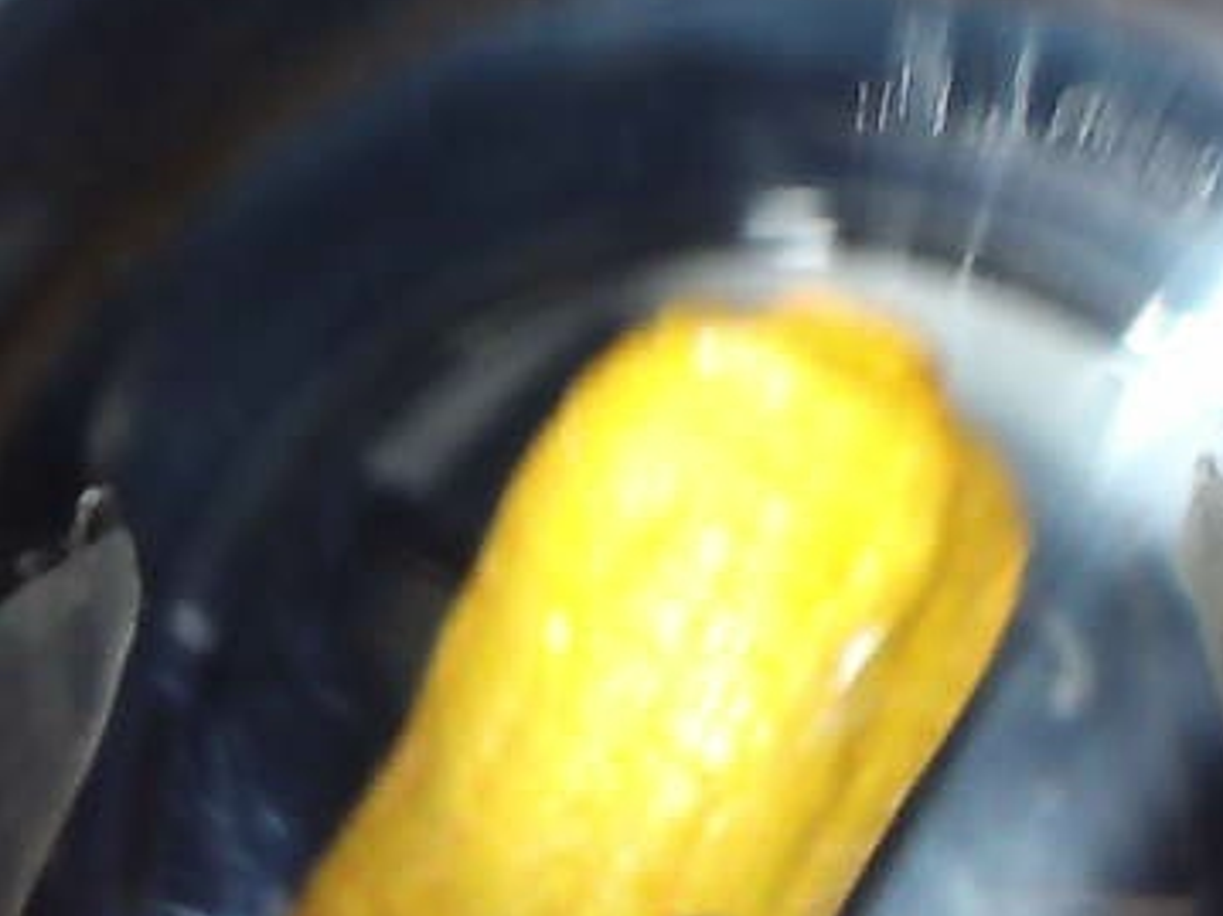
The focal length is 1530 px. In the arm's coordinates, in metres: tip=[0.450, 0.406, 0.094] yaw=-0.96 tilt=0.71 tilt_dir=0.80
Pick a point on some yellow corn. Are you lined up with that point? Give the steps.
Yellow corn: at (713, 652)
Where the gripper would land if lowered straight down: (673, 536)
Offset right in the picture ≈ 0.005 m
Offset up in the picture ≈ -0.011 m
Picture right, in the arm's axes = (cos(yaw), sin(yaw)) = (cos(-0.96), sin(-0.96)) = (0.574, -0.819)
Picture up, in the arm's axes = (-sin(yaw), cos(yaw)) = (0.819, 0.574)
Move = offset right × picture right + offset up × picture up = 0.005 × (0.574, -0.819) + (-0.011) × (0.819, 0.574) = (-0.006, -0.010) m
New position = tip + move = (0.450, 0.406) + (-0.006, -0.010) = (0.444, 0.396) m
Length of the move = √((-0.006)² + (-0.010)²) = 0.012 m
Lined up (within 0.02 m)? 0.012 < 0.02, so yes
